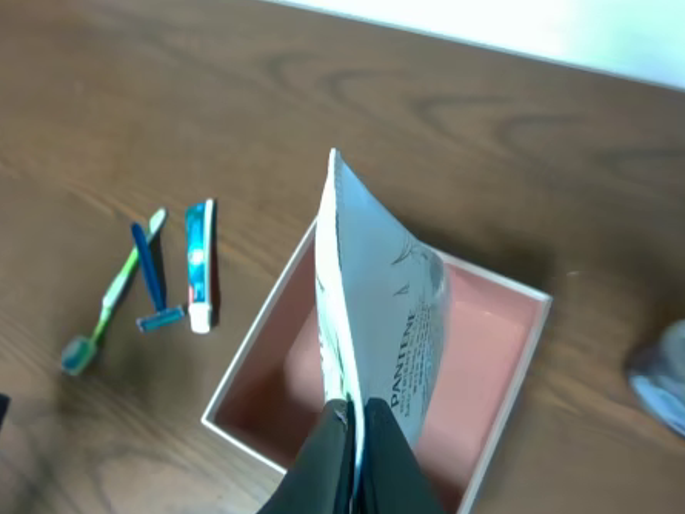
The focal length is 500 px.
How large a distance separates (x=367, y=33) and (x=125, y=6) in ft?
1.162

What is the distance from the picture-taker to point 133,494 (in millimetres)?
440

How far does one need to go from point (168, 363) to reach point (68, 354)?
0.096m

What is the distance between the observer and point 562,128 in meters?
0.502

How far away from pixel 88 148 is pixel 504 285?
0.513 m

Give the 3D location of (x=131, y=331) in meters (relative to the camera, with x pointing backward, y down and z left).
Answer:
(-0.501, 0.074, 0.210)

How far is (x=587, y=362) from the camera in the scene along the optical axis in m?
0.415

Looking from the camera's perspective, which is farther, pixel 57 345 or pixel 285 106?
pixel 285 106

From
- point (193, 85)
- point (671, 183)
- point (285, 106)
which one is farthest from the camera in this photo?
point (193, 85)

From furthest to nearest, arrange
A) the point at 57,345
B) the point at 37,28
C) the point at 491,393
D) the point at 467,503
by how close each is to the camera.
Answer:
1. the point at 37,28
2. the point at 57,345
3. the point at 491,393
4. the point at 467,503

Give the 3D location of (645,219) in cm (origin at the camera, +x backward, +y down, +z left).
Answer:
(-45.1, -3.5, -28.0)

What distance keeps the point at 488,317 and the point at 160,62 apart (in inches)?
20.21

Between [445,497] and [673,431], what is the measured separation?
18.6 cm

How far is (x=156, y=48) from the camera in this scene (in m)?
0.653

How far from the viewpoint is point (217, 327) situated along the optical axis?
0.487m

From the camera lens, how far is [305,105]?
0.572 m

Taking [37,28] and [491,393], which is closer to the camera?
[491,393]

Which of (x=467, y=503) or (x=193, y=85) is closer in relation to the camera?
(x=467, y=503)

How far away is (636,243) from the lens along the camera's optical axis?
1.460ft

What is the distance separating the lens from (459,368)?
43.0 cm

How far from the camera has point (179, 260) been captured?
0.523m

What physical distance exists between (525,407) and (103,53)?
666 millimetres

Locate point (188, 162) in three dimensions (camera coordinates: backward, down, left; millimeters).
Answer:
(-571, -108, 174)
